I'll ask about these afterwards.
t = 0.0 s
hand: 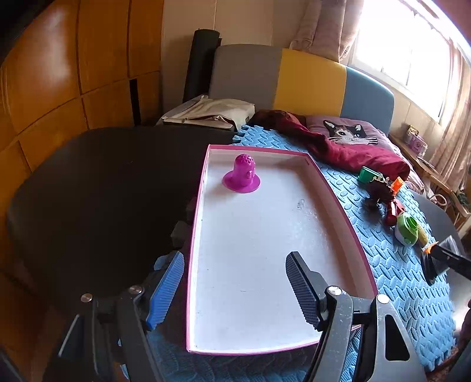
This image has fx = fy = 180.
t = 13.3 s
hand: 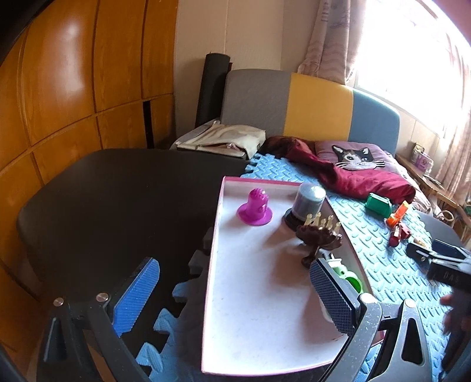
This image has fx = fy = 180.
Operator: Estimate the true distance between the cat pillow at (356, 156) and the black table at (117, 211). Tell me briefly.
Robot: The distance is about 90.5cm.
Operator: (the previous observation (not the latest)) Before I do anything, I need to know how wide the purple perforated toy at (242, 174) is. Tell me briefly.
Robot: Somewhere near 5.0cm.
